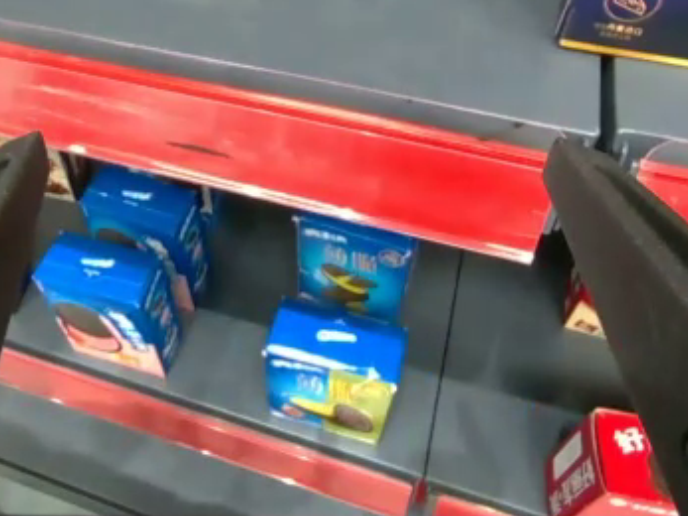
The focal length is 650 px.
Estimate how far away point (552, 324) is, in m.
0.616
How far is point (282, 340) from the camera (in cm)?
50.7
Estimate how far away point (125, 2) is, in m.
0.273
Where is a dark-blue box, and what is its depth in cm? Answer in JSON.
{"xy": [334, 352], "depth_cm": 49.9}
